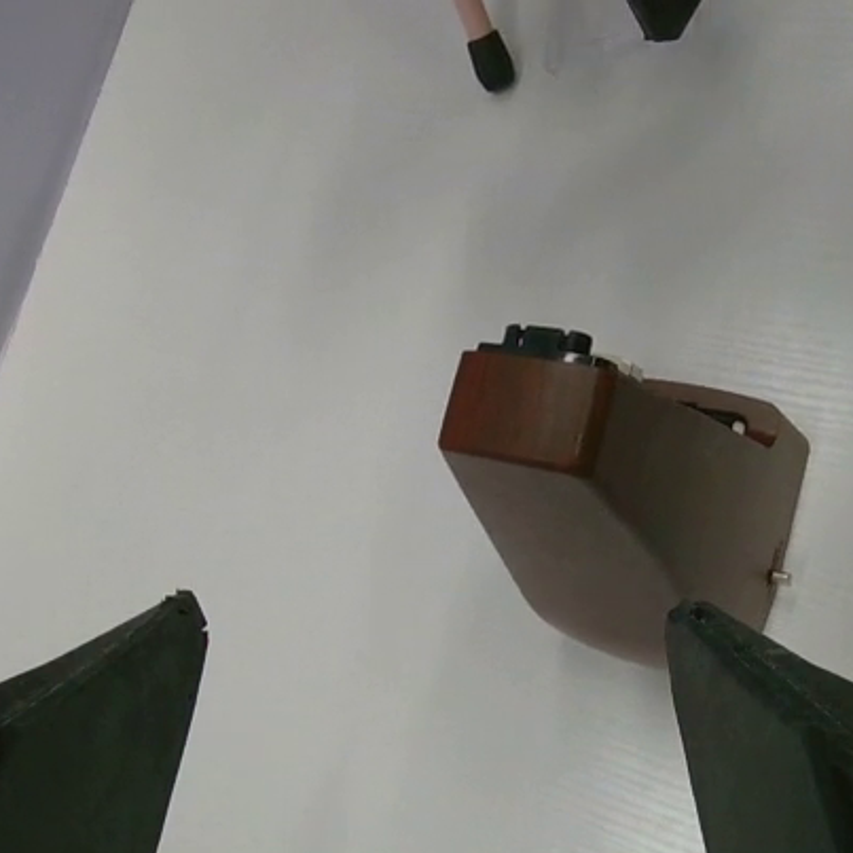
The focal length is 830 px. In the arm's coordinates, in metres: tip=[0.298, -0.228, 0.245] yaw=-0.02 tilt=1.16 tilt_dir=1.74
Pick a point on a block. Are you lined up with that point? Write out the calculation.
Block: at (627, 509)
Spot straight below the gripper: (674, 680)
Error right in the picture ≈ 0.023 m, after correcting for the viewing angle (in raw pixels, the point is left of the landing spot)
Error up in the picture ≈ 0.031 m
Picture right, in the arm's axes = (cos(yaw), sin(yaw)) = (cos(-0.02), sin(-0.02)) = (1.000, -0.020)
Picture up, in the arm's axes = (-sin(yaw), cos(yaw)) = (0.020, 1.000)
Move = error right × picture right + error up × picture up = 0.023 × (1.000, -0.020) + 0.031 × (0.020, 1.000) = (0.024, 0.031) m
Goal = tip + move = (0.298, -0.228) + (0.024, 0.031) = (0.322, -0.197) m
Length of the move = √(0.024² + 0.031²) = 0.039 m
Lined up (within 0.02 m)? 0.039 ≥ 0.02, so no
